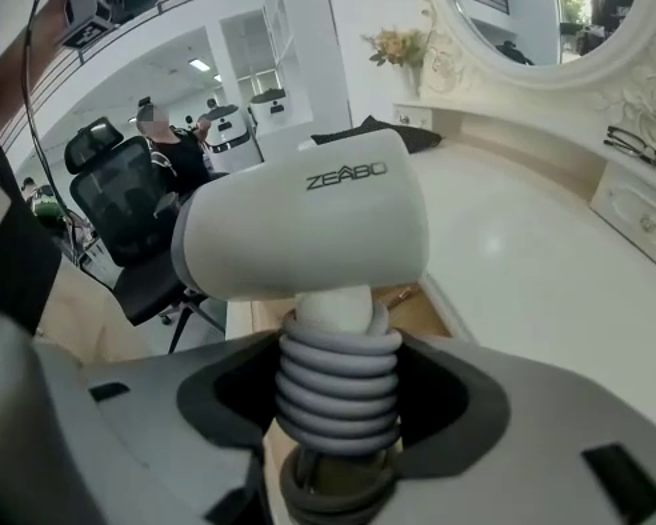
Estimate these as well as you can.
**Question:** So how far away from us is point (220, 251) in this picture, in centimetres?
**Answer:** 7.4 cm or so.

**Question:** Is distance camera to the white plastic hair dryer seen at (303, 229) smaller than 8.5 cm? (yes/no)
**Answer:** Yes.

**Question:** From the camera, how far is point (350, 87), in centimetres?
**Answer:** Estimated at 89.4 cm.

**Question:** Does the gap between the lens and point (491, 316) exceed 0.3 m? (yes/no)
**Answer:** No.

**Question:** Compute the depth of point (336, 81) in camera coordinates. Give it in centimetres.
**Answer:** It's 89.3 cm away.

